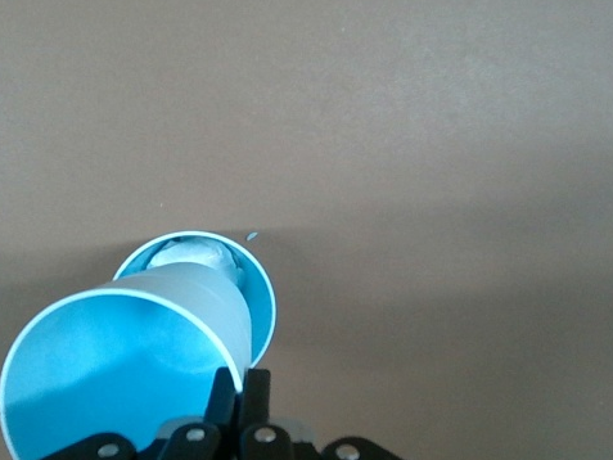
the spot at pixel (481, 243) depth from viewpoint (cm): 33.6
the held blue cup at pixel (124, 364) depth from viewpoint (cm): 19.6
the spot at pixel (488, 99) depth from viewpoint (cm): 32.6
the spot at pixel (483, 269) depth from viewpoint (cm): 33.9
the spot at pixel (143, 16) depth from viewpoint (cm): 27.7
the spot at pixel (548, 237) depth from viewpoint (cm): 34.6
